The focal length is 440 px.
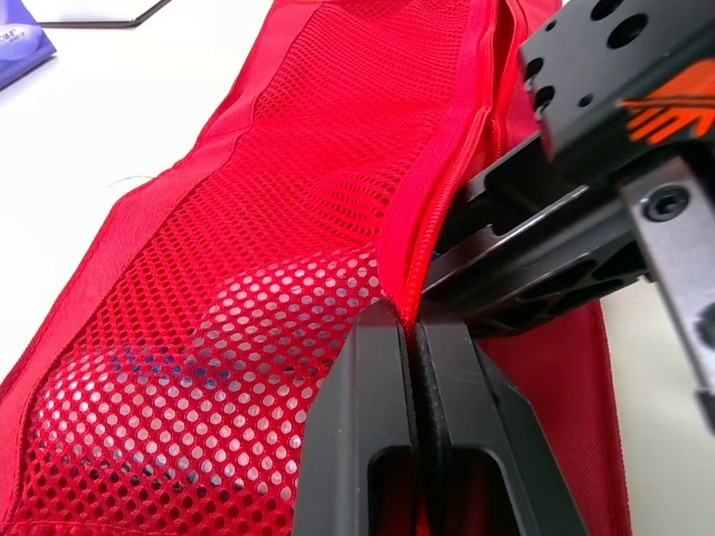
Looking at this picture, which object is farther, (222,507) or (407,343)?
(222,507)

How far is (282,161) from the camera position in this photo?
0.178m

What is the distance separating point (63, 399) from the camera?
12.2 centimetres

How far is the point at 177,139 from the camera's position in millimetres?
234

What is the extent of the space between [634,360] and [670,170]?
0.251 ft

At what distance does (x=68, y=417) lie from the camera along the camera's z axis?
11.8 cm

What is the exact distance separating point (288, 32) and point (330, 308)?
7.33 inches

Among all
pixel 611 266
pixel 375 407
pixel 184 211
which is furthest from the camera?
pixel 184 211

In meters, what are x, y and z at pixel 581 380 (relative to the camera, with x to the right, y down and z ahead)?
(0.063, 0.032, 0.124)

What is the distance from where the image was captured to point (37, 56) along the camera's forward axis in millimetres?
349

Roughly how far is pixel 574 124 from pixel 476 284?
42 mm

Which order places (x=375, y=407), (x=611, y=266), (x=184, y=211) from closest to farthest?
(x=375, y=407) < (x=611, y=266) < (x=184, y=211)

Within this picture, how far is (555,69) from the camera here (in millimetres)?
82

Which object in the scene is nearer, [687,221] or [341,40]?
[687,221]

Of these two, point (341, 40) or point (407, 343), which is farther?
point (341, 40)

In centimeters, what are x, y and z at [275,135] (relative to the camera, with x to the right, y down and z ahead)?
(-3.6, -5.7, 19.1)

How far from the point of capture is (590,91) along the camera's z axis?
0.243ft

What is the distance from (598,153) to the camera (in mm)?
75

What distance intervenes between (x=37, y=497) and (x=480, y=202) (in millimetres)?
134

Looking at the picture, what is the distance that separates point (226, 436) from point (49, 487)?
0.047 meters

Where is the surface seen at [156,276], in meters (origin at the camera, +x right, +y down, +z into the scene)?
(-0.067, 0.003, 0.147)

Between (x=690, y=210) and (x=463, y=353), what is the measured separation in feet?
0.134

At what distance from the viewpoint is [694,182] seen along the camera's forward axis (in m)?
0.067
